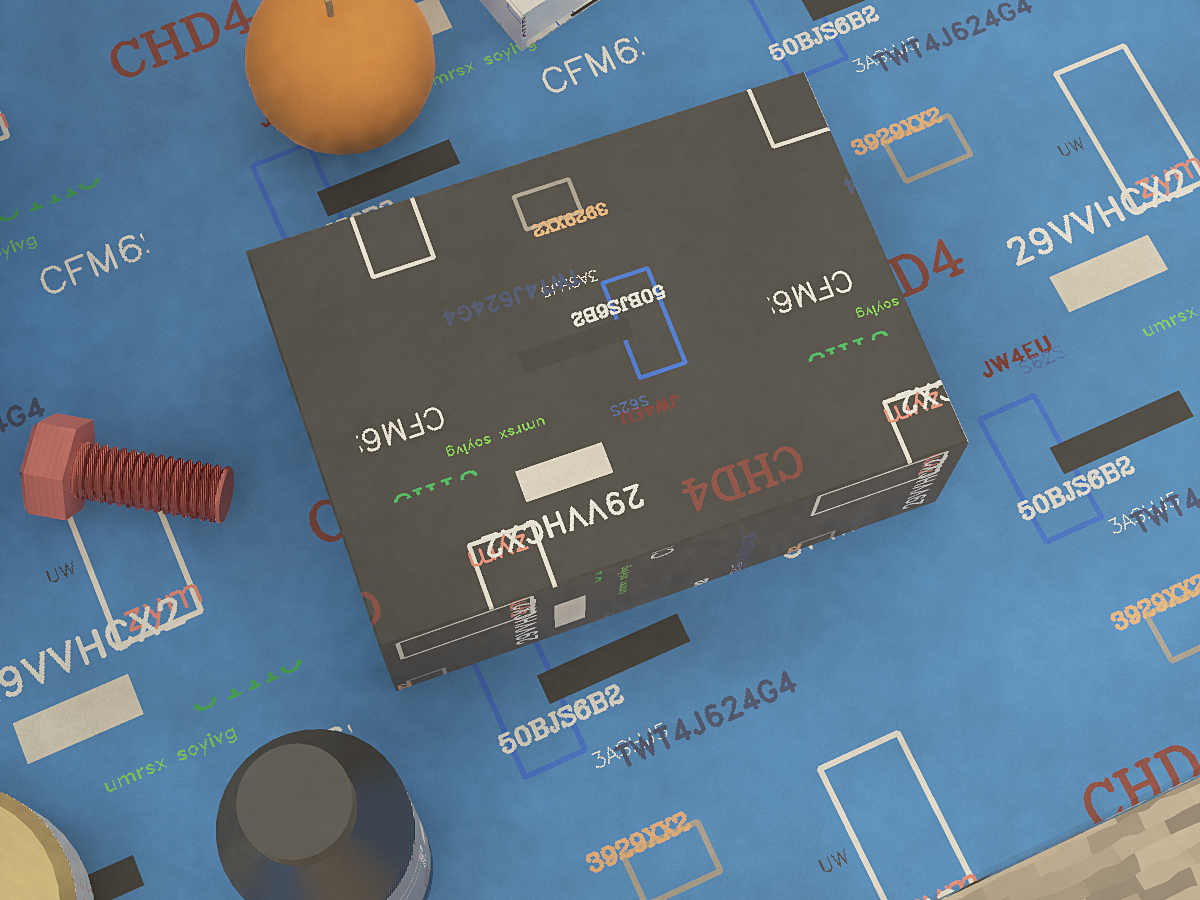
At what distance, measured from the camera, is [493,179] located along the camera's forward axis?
2.220 feet

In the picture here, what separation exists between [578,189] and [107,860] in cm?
26.5

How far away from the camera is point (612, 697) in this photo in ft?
2.253

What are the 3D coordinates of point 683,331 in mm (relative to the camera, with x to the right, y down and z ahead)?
(27, -38, 660)

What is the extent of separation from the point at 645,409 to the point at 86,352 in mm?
207

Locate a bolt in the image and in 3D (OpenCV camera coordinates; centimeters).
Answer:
(114,476), at (-16.0, 0.9, 68.3)

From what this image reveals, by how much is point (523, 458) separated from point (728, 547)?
0.074m

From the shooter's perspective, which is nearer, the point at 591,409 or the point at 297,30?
the point at 591,409

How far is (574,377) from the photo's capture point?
2.148ft

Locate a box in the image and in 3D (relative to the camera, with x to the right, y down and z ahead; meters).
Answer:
(605, 377), at (0.002, -0.023, 0.655)

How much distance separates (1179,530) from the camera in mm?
708

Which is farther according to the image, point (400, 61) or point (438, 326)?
point (400, 61)

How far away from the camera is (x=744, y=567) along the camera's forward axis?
0.699 metres

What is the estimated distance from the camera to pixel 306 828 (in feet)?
1.749

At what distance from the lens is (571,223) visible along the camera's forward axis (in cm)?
67.2

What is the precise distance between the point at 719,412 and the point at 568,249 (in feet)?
0.240

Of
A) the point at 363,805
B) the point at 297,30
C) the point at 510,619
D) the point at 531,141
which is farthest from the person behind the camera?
the point at 531,141

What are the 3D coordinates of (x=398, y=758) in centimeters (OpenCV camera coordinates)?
(-6.6, 10.1, 67.9)

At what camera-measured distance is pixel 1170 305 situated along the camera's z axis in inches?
28.92
